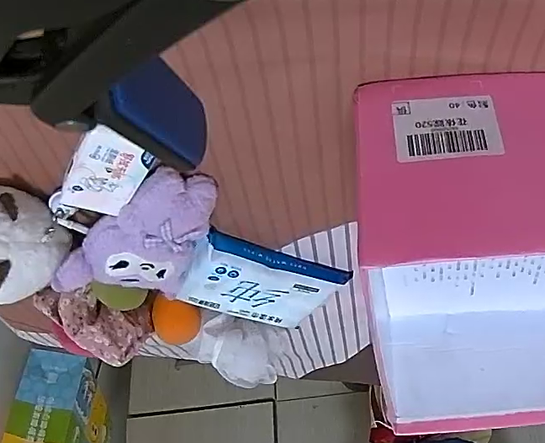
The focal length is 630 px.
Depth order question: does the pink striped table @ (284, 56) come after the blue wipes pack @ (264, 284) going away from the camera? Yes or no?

No.

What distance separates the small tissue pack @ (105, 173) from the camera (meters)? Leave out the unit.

0.351

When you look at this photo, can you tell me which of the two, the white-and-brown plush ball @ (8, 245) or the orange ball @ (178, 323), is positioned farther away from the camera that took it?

orange ball

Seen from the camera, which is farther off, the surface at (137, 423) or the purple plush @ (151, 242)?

surface at (137, 423)

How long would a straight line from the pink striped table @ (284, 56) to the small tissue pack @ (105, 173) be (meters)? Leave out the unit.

0.122

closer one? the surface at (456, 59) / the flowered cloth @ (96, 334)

surface at (456, 59)

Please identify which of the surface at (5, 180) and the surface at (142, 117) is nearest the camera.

surface at (142, 117)

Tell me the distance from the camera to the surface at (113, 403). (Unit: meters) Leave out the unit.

1.313

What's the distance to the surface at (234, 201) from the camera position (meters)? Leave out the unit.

0.408

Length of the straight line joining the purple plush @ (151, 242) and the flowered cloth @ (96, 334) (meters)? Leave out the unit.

0.111

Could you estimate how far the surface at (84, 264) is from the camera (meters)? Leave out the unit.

0.392

